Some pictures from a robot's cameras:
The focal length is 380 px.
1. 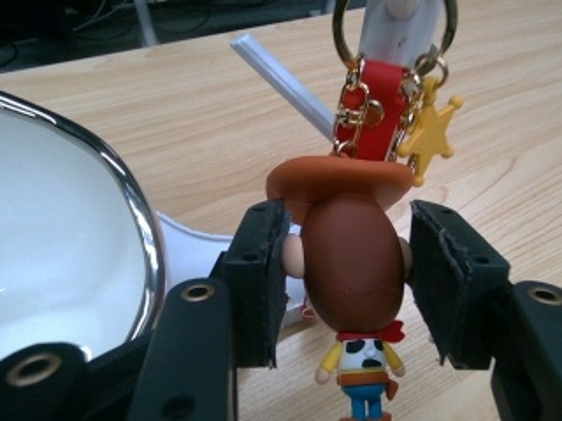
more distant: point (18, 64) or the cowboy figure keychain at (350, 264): Point (18, 64).
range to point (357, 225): 9.1 cm.
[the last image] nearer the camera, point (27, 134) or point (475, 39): Point (27, 134).
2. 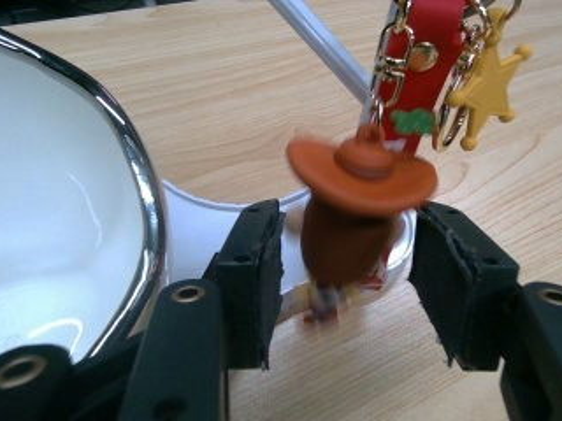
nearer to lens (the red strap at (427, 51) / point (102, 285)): The red strap at (427, 51).
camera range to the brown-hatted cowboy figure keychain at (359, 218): 8.6 cm.
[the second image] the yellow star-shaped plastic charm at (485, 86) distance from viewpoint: 7.4 cm.
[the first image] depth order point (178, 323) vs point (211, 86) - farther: Point (211, 86).
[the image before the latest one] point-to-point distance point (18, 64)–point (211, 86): 160.1 cm.
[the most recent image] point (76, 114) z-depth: 11.6 cm.
